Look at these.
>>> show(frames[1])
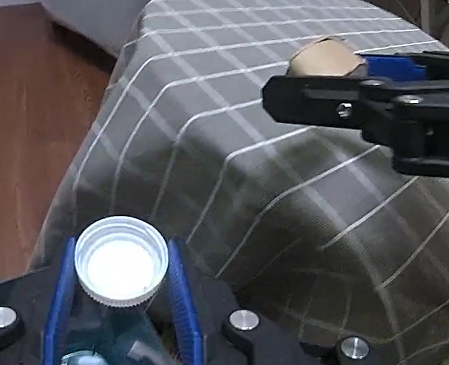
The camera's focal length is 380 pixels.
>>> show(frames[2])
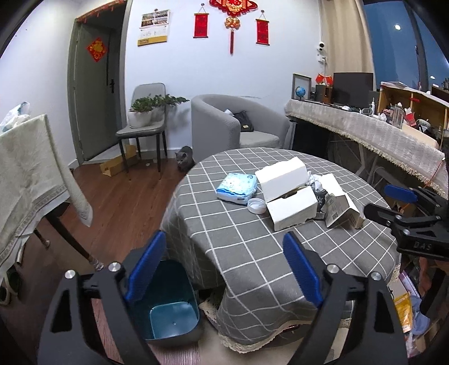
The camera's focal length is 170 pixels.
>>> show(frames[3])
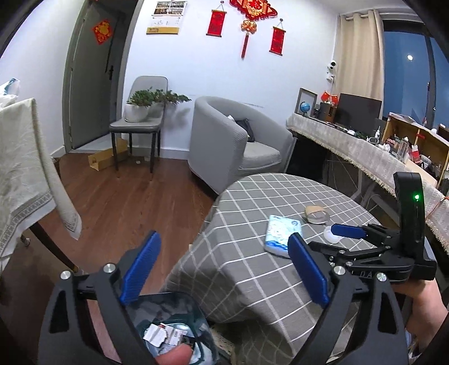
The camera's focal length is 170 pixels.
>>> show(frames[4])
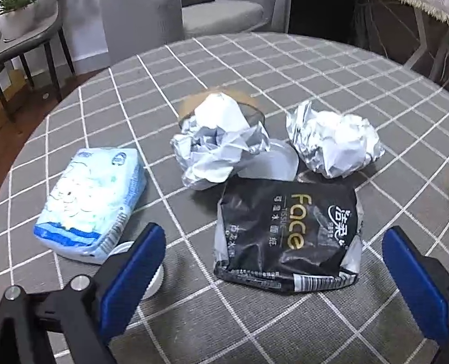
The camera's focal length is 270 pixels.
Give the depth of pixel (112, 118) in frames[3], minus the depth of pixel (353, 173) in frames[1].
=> 76.3 in
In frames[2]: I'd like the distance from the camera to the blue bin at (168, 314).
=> approximately 19.4 in
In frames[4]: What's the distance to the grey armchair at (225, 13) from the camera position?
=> approximately 36.2 in
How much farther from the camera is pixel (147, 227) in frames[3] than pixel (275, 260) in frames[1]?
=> 26.2 in
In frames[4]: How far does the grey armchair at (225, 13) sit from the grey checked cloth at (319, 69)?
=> approximately 33.1 in
